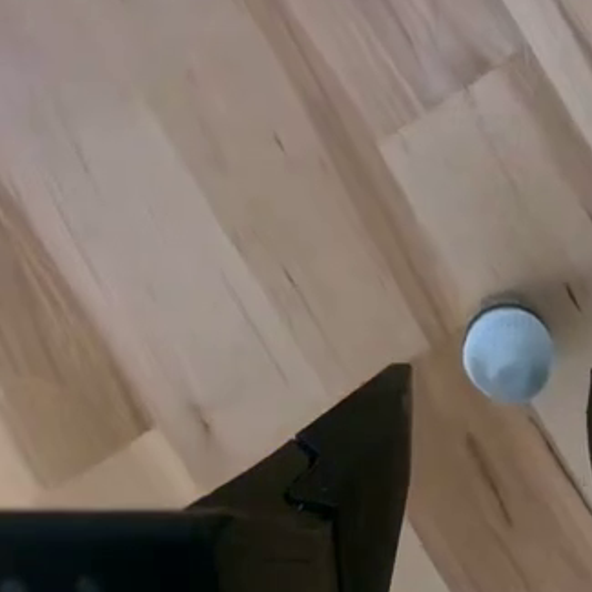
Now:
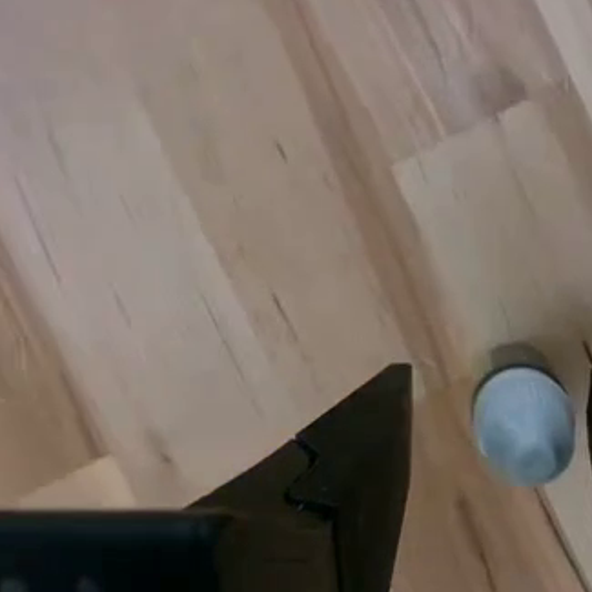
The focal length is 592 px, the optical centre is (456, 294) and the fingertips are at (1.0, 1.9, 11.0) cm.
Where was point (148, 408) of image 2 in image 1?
[187, 382]
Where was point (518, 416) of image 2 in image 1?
[503, 345]
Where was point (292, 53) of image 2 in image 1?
[279, 52]
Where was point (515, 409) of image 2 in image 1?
[501, 339]
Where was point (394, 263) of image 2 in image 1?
[388, 231]
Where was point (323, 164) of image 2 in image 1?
[318, 151]
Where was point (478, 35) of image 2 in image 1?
[442, 15]
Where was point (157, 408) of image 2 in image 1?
[195, 381]
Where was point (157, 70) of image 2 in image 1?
[161, 78]
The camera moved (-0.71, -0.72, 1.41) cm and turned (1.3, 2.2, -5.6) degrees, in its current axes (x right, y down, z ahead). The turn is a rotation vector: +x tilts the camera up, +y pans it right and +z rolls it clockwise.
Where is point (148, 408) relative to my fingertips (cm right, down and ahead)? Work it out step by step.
In image 1: (187, 382)
Lens distortion: small
Without the rotation = (187, 382) rotated by (-1.3, -2.2, 5.6) degrees = (150, 369)
Disparity in y = 369 − 408 = -39 px
Pixels from centre = 369 − 294 = 75 px
Depth = (focal length × move down − pixels from centre × move ahead) / disparity = (592 × (-0.72) − 75 × 1.41) / (-39) = (-426.24 − 105.75) / (-39) = -531.99 / (-39) = 13.6 cm
Right of the camera = (x − centre x) × depth / focal length = (148 − 456) × 13.6 / 592 = -7.1 cm
Down from the camera = (y − centre y) × depth / focal length = (408 − 294) × 13.6 / 592 = 2.6 cm
Offset = (right, down, depth) − fingertips = (-7.1, 2.6, 13.6) − (1.0, 1.9, 11.0) = (-8.1, 0.7, 2.6) cm
Between the fingers? no
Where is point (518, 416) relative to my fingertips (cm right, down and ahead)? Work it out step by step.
In image 1: (503, 345)
Lens distortion: small
Without the rotation = (503, 345) rotated by (-1.3, -2.2, 5.6) degrees = (474, 362)
Disparity in y = 362 − 416 = -54 px
Pixels from centre = 362 − 294 = 68 px
Depth = (focal length × move down − pixels from centre × move ahead) / disparity = (592 × (-0.72) − 68 × 1.41) / (-54) = (-426.24 − 95.88) / (-54) = -522.12 / (-54) = 9.7 cm
Right of the camera = (x − centre x) × depth / focal length = (518 − 456) × 9.7 / 592 = 1.0 cm
Down from the camera = (y − centre y) × depth / focal length = (416 − 294) × 9.7 / 592 = 2.0 cm
Offset = (right, down, depth) − fingertips = (1.0, 2.0, 9.7) − (1.0, 1.9, 11.0) = (0.0, 0.1, -1.3) cm
Between the fingers? yes
